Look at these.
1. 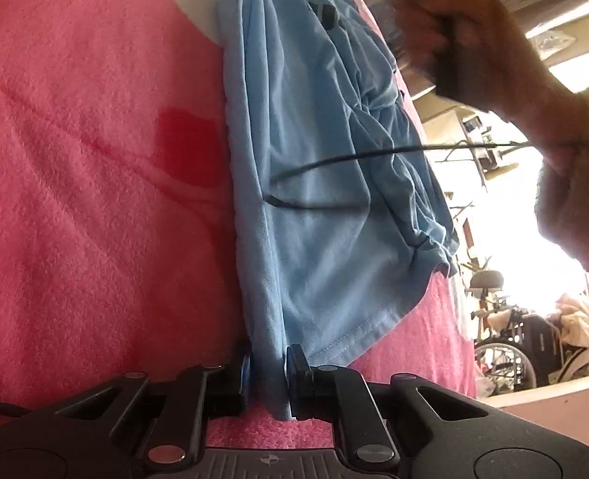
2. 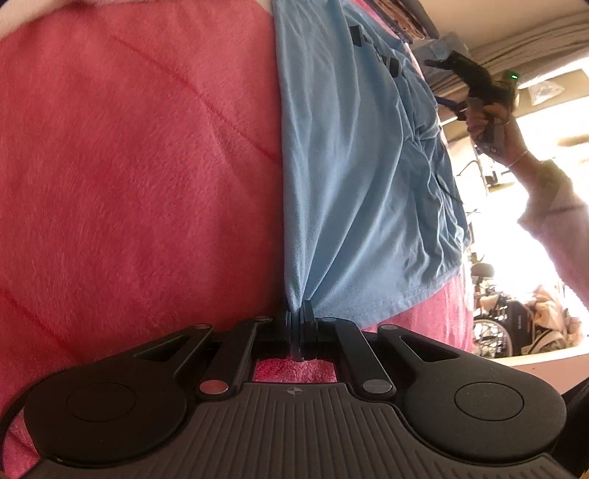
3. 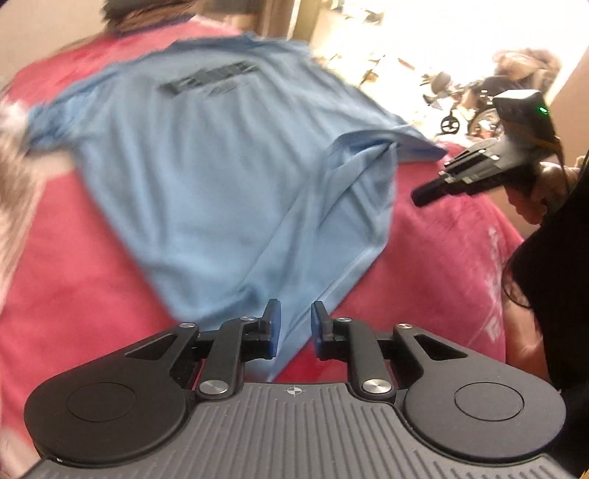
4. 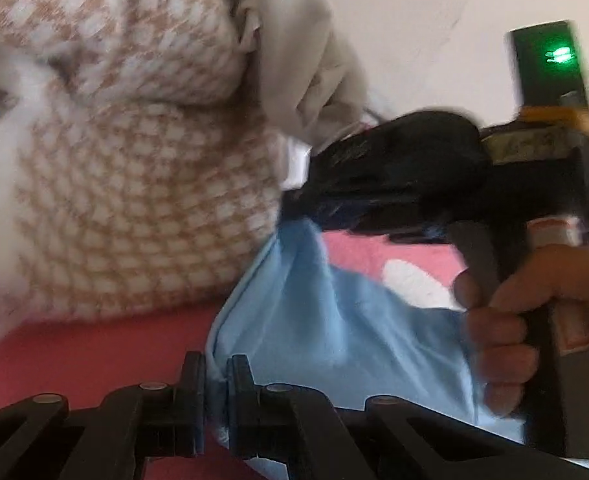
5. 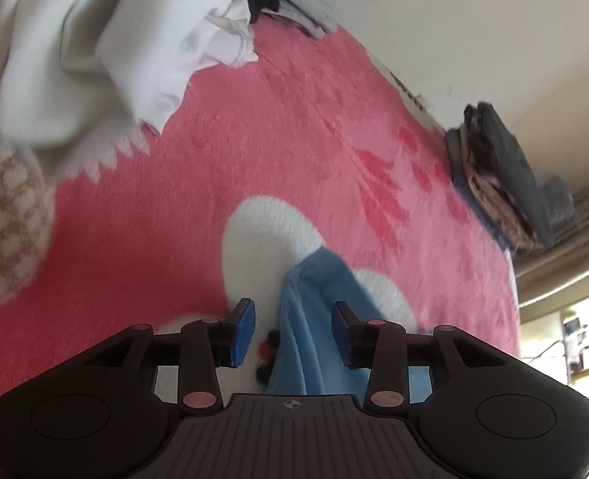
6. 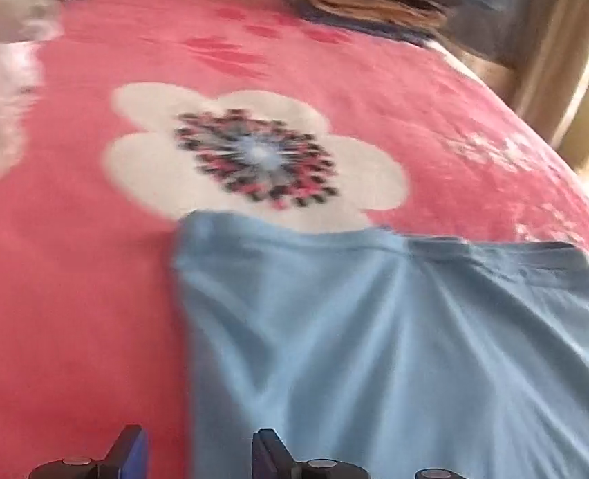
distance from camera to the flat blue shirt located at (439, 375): 28 centimetres
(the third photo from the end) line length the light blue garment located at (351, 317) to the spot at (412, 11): 137 centimetres
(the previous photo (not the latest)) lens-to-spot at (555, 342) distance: 141 centimetres
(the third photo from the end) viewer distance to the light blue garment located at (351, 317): 27 centimetres
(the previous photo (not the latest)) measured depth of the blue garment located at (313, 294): 20 centimetres
